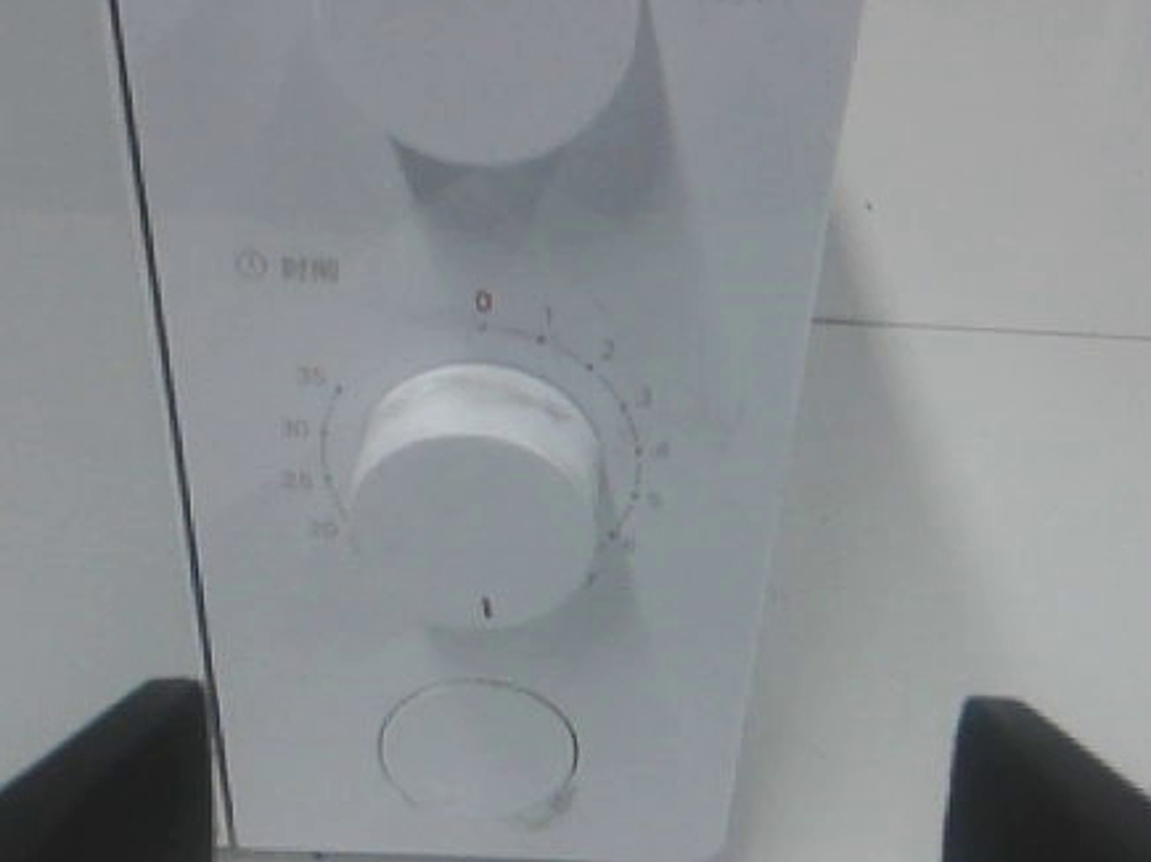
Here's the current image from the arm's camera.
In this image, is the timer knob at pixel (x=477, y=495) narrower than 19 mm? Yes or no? No.
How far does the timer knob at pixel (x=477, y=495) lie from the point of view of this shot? About 185 mm.
